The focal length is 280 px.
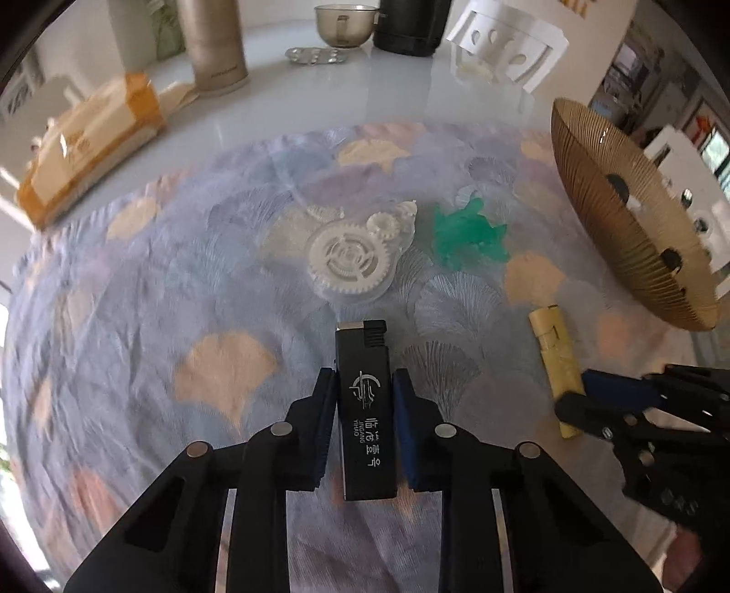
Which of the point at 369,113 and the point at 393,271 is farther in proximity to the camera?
the point at 369,113

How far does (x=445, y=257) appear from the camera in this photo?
0.509ft

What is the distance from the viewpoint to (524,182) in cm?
19.6

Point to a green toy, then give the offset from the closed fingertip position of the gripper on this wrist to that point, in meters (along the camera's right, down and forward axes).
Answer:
[467, 237], offset (0.061, -0.074, 0.021)

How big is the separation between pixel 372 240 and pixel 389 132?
0.415ft

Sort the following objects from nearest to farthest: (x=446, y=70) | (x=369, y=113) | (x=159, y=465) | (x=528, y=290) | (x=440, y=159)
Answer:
(x=159, y=465) < (x=528, y=290) < (x=440, y=159) < (x=369, y=113) < (x=446, y=70)

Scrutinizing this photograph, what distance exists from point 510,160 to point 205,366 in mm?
283

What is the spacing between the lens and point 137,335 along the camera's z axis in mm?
122

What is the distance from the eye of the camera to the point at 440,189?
0.179 m

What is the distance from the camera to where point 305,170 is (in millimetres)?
176

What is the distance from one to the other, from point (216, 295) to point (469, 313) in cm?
13.7

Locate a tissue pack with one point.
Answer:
(87, 146)

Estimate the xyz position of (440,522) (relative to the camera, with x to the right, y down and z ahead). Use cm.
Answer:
(3.8, 10.5, 10.2)

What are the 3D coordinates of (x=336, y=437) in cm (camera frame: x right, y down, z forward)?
(-1.2, 6.0, 11.6)

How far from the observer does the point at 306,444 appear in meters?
0.073

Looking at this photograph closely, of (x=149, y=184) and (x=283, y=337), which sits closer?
(x=283, y=337)

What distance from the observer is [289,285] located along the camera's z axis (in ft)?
0.468

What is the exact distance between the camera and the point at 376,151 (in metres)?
0.190

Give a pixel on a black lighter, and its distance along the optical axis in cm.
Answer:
(362,346), 11.9 cm

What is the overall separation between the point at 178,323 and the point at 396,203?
148 mm
